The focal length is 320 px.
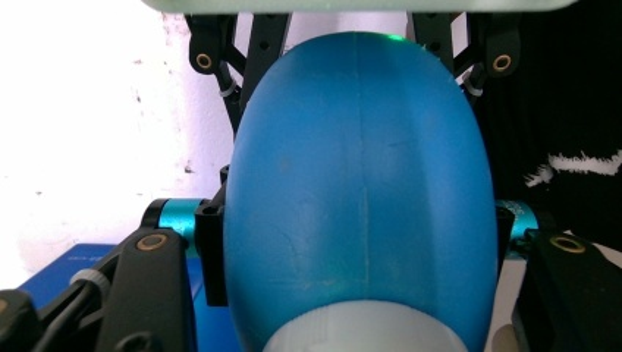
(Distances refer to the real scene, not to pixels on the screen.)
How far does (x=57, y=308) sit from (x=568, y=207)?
432mm

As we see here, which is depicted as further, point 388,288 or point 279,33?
point 279,33

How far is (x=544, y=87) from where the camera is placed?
0.31 metres

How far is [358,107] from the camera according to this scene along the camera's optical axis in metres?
0.07

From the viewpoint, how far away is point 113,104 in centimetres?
28.1

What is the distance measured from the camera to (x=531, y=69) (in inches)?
12.10

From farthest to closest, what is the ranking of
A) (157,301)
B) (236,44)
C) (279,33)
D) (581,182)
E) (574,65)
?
1. (581,182)
2. (574,65)
3. (236,44)
4. (279,33)
5. (157,301)

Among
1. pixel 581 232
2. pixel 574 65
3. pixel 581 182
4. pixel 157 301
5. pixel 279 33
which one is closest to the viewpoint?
pixel 157 301

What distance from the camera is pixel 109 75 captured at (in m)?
0.27

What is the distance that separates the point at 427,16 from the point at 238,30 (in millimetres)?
180

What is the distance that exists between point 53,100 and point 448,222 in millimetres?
342

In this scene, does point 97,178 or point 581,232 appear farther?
point 581,232

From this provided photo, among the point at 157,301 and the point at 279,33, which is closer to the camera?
the point at 157,301

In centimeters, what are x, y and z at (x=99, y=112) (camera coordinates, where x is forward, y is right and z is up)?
(28.3, -19.0, 5.7)

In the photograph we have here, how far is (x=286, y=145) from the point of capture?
69 millimetres

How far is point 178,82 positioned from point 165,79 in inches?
0.45

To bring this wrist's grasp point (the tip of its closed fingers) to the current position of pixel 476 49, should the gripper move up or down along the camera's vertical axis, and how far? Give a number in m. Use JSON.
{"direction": "up", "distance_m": 0.053}

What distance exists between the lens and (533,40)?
0.980 feet

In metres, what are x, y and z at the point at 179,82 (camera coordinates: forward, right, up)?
(0.275, -0.114, 0.081)

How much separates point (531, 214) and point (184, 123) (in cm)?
27.2

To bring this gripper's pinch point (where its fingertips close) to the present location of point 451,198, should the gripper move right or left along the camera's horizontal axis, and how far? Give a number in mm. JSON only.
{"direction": "right", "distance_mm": 20}

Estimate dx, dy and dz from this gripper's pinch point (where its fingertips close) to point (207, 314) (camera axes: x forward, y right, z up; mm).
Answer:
(130, -89, -99)

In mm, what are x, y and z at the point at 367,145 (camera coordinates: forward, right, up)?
(67, 12, 6)

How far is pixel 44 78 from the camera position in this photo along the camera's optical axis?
10.74 inches

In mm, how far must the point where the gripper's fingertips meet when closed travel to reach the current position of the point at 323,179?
48

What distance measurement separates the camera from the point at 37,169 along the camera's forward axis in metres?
0.30

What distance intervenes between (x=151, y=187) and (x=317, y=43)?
0.918 feet
